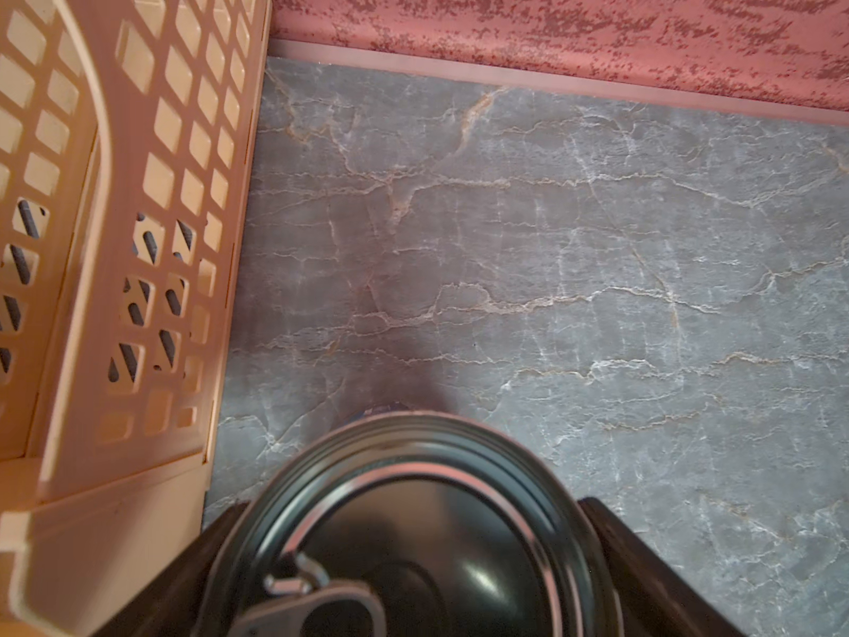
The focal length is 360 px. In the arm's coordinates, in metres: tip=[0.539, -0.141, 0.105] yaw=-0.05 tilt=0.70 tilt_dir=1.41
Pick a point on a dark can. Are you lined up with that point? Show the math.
Dark can: pixel (409, 551)
Where the gripper would land if it went straight down: (412, 518)
Gap right in the picture ≈ -0.002 m
Gap up in the picture ≈ -0.001 m
Picture right, in the arm's axes = (cos(yaw), sin(yaw)) = (cos(-0.05), sin(-0.05)) = (0.999, -0.050)
Picture up, in the arm's axes = (-sin(yaw), cos(yaw)) = (0.050, 0.999)
Move = gap right × picture right + gap up × picture up = -0.002 × (0.999, -0.050) + (-0.001) × (0.050, 0.999) = (-0.002, -0.001) m
Goal = tip + move = (0.539, -0.141) + (-0.002, -0.001) = (0.537, -0.142) m
Length of the move = √((-0.002)² + (-0.001)²) = 0.002 m
Lined up (within 0.02 m)? 0.002 < 0.02, so yes
